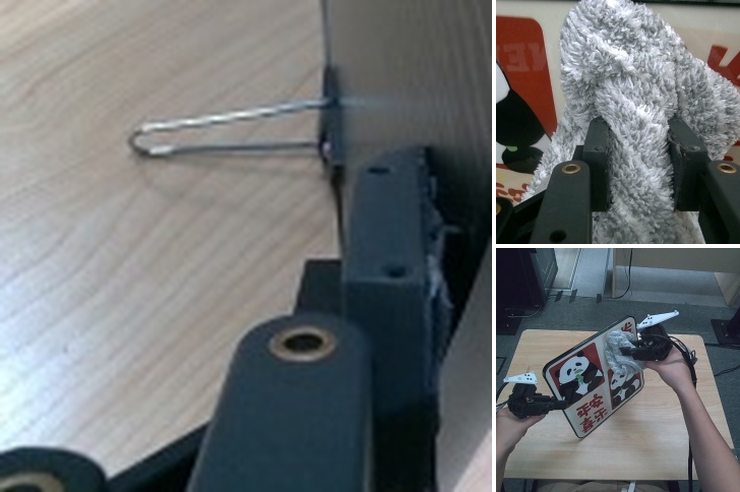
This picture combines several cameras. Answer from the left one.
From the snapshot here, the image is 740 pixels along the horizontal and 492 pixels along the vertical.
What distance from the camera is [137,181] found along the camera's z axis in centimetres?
29.2

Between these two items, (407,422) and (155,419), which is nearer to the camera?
(407,422)

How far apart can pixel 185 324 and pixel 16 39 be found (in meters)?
0.12

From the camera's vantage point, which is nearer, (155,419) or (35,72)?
(155,419)

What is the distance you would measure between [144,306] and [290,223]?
0.06 meters

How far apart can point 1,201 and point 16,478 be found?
22.0 centimetres

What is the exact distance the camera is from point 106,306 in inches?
10.55

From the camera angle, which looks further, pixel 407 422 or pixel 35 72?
pixel 35 72

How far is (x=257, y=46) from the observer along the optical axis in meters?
0.34

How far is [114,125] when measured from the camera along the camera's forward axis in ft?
0.99

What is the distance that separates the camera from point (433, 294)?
8.5cm

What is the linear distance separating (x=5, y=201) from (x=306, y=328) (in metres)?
0.21

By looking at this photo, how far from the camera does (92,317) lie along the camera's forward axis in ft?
0.87

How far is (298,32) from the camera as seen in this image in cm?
34.6

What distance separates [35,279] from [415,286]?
203 millimetres

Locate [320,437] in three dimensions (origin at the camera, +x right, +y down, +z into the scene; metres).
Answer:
(0.006, 0.015, 0.065)

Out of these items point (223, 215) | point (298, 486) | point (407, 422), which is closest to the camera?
point (298, 486)

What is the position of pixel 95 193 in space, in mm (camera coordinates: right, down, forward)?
(-48, -18, 286)

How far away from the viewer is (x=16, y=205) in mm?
278

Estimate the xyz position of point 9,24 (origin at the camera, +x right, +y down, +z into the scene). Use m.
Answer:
(-0.083, -0.080, 0.312)

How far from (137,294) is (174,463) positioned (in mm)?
196

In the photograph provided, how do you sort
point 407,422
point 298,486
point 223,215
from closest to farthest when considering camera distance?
1. point 298,486
2. point 407,422
3. point 223,215

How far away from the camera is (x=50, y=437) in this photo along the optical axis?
0.804 feet
